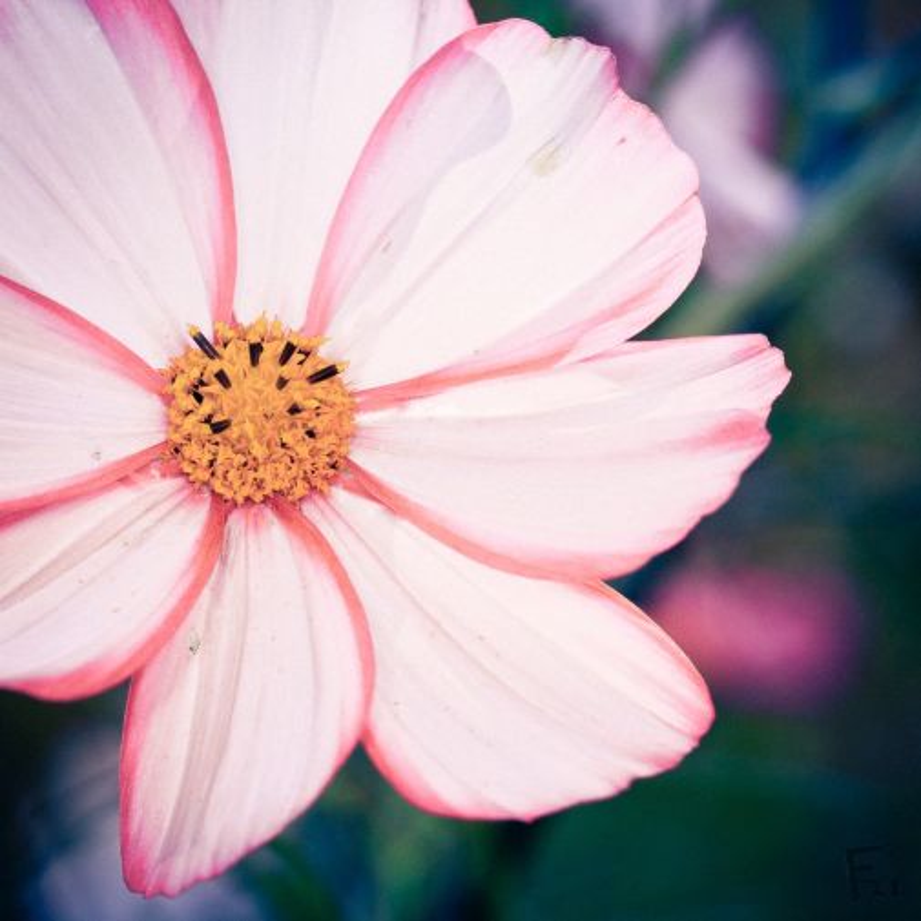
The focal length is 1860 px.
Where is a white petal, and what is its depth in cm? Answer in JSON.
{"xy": [506, 677], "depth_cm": 14.9}
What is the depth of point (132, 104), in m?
0.147
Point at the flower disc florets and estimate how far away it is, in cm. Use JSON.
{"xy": [258, 413], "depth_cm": 15.1}
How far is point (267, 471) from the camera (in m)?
0.150
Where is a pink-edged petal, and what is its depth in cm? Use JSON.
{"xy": [577, 453], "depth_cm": 15.3}
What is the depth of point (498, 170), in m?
0.155
